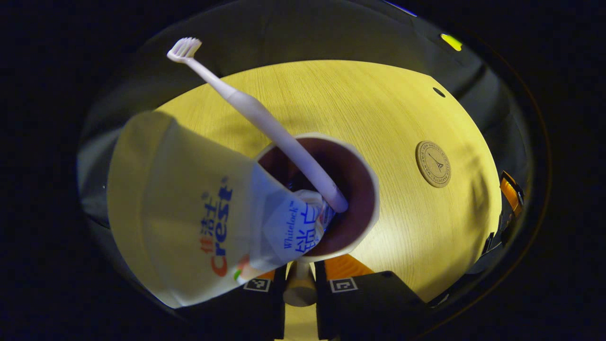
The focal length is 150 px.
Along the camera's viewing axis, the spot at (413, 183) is 18.4 cm out.
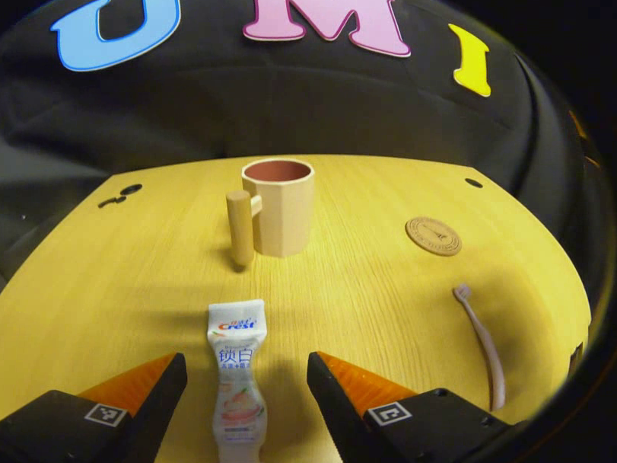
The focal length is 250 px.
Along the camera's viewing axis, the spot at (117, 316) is 18.7 cm out.
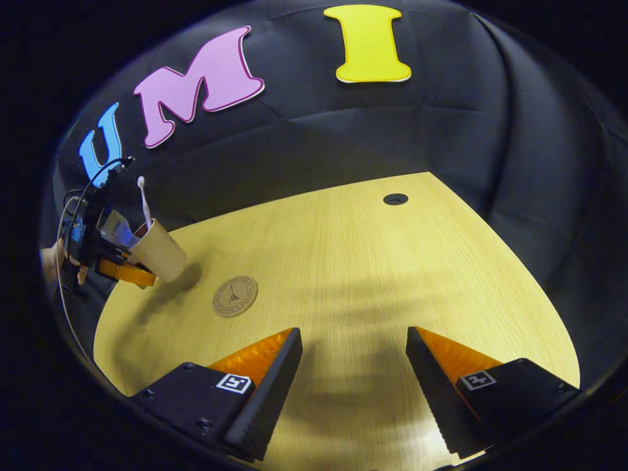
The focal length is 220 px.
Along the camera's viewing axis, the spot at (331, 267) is 30.2 cm out.
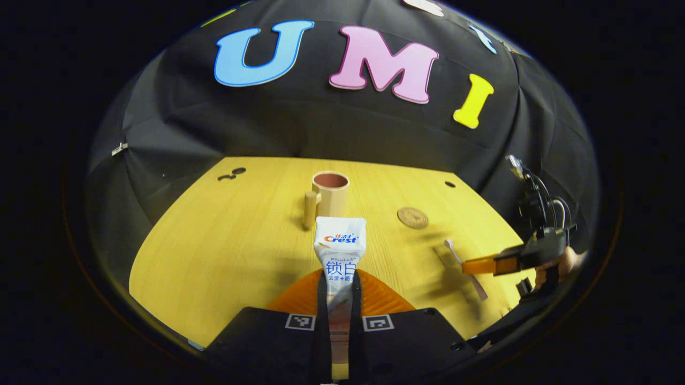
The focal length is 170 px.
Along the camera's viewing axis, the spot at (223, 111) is 41.9 cm out.
